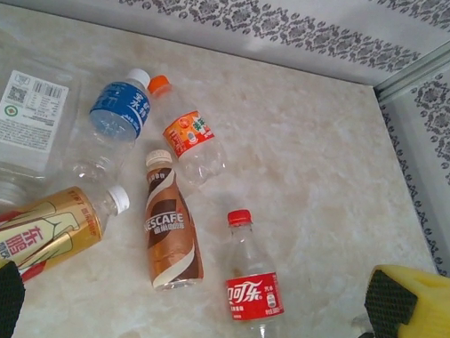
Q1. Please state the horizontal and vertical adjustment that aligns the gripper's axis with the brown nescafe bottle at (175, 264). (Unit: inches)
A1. Shift 0.7 inches to the left and 7.6 inches down.

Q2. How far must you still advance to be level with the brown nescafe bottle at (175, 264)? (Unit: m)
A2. 0.206 meters forward.

